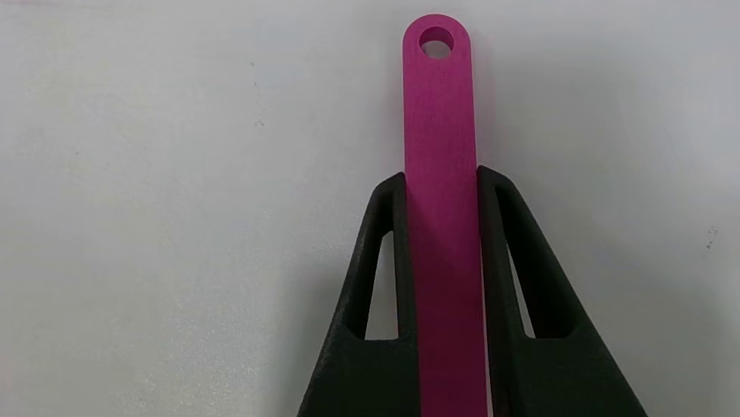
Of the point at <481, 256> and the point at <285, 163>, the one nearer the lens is the point at <481, 256>.
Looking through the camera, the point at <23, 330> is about 5.5 in away.
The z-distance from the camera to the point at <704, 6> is 5.1 in.
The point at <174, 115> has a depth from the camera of 5.7 in.
